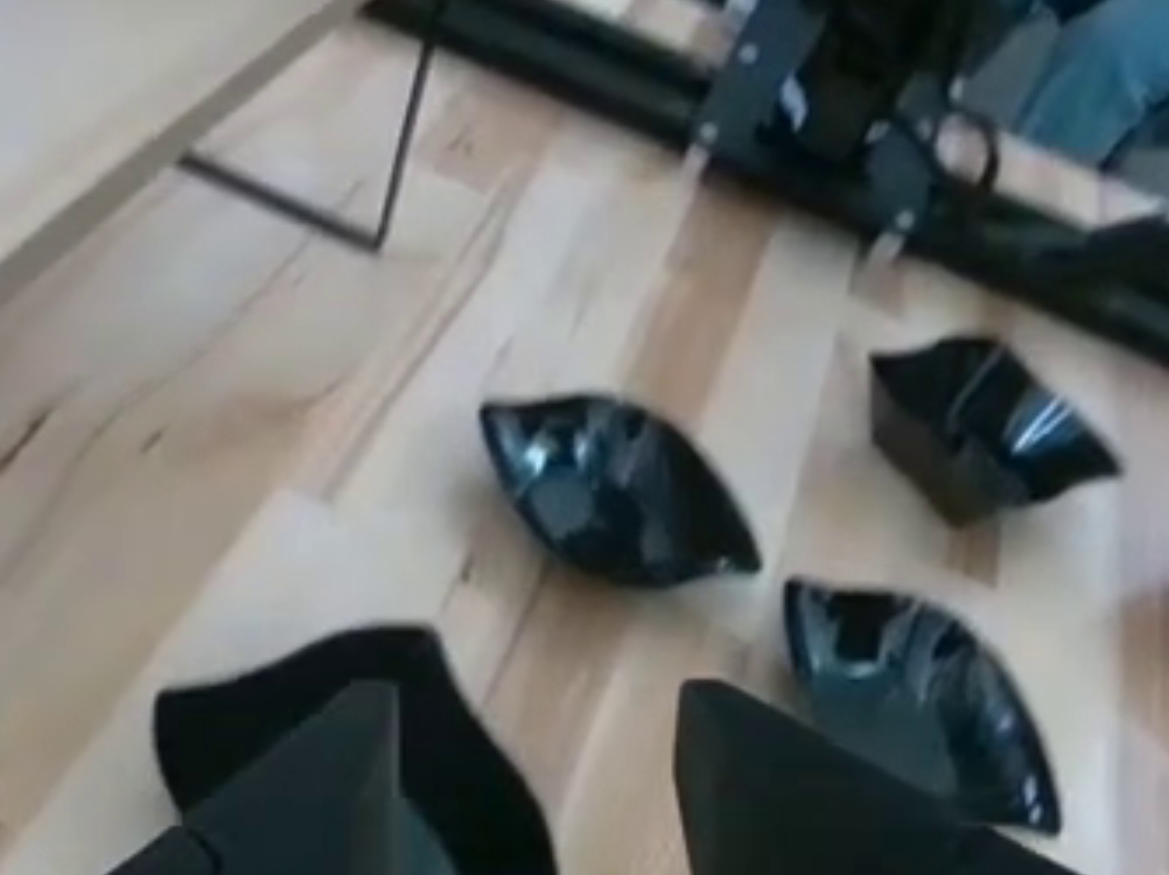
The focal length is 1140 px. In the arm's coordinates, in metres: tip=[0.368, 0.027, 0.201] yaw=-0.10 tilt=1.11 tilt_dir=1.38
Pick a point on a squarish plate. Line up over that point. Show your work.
Squarish plate: at (463, 820)
Going straight down, the gripper lands: below the picture
Gap right in the picture ≈ 0.031 m
Gap up in the picture ≈ 0.100 m
Picture right, in the arm's axes = (cos(yaw), sin(yaw)) = (cos(-0.10), sin(-0.10)) = (0.995, -0.100)
Picture up, in the arm's axes = (-sin(yaw), cos(yaw)) = (0.100, 0.995)
Move = gap right × picture right + gap up × picture up = 0.031 × (0.995, -0.100) + 0.100 × (0.100, 0.995) = (0.041, 0.096) m
Target = tip + move = (0.368, 0.027) + (0.041, 0.096) = (0.409, 0.123) m
Length of the move = √(0.041² + 0.096²) = 0.104 m
Lined up before moving (within 0.02 m)? 0.104 ≥ 0.02, so no
